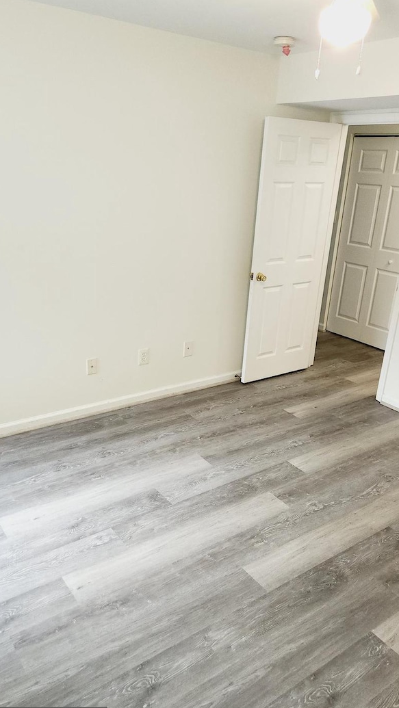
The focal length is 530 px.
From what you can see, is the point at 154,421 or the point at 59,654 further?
the point at 154,421

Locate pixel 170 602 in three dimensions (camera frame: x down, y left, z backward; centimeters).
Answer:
(101, 12, -215)

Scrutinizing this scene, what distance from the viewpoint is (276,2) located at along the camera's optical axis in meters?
2.44

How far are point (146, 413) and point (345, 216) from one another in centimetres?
316

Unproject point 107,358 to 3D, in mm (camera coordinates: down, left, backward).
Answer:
(33, 628, -3612)

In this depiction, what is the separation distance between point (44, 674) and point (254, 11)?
9.85 ft

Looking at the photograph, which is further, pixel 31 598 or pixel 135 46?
pixel 135 46

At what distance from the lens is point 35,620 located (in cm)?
203

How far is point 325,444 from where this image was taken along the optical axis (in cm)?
344

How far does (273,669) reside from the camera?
1.88 metres

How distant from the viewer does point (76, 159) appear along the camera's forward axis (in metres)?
3.09

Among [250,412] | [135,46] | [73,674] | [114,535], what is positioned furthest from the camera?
[250,412]

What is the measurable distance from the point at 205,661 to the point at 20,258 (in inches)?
89.4

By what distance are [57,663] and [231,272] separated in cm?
288

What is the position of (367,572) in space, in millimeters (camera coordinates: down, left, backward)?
(978, -749, -2364)

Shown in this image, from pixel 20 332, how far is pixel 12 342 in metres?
0.07

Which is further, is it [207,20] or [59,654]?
[207,20]

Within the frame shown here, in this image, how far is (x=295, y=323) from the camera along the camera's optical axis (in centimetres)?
443

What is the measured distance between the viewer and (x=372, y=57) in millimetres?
3138

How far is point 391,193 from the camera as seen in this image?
5036 millimetres

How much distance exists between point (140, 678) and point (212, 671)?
25cm

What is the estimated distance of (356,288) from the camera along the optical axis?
5523mm

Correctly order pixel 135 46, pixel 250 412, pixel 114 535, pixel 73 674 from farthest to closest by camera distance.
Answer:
pixel 250 412 → pixel 135 46 → pixel 114 535 → pixel 73 674
